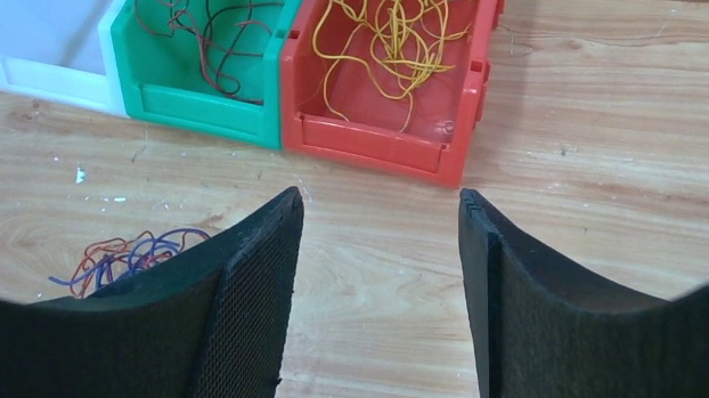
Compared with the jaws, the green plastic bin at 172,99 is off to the left.
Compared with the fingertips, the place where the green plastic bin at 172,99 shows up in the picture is higher.
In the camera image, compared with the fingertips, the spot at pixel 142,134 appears higher.
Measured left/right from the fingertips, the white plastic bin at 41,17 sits 11 in left.
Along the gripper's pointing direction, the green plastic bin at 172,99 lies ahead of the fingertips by 6 in.
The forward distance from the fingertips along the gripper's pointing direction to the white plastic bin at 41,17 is 10 in.
